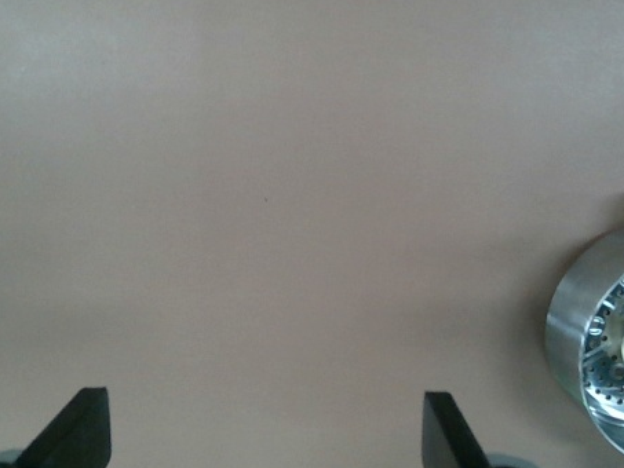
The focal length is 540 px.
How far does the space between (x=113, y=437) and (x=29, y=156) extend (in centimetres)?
32.4

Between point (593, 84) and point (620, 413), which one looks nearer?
point (593, 84)

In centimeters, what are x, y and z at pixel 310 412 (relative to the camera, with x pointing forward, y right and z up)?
(60.1, -0.2, -19.8)

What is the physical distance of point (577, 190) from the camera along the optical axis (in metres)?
0.55

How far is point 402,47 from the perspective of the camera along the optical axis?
517mm

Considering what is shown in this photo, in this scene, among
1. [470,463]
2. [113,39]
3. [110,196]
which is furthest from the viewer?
[110,196]

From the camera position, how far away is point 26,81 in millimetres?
523

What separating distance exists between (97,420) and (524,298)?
513mm

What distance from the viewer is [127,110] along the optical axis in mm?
529

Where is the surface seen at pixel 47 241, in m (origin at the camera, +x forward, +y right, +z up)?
(0.558, -0.279, -0.008)

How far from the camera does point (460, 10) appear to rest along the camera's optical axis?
50.9 cm

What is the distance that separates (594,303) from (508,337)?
0.353 feet

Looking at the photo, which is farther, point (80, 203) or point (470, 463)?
point (80, 203)

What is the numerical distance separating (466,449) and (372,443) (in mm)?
526

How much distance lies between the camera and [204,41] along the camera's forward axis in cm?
51.5

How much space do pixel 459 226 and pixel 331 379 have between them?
21.6 centimetres

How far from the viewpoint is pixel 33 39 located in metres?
0.51

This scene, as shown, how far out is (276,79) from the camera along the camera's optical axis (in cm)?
52.3

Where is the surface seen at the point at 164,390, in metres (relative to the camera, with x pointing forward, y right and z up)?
(0.595, -0.163, -0.173)

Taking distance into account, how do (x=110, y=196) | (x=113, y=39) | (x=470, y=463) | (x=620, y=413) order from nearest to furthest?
(x=470, y=463) → (x=113, y=39) → (x=110, y=196) → (x=620, y=413)

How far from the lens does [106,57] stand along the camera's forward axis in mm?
518

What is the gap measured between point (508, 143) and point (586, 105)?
0.279 ft
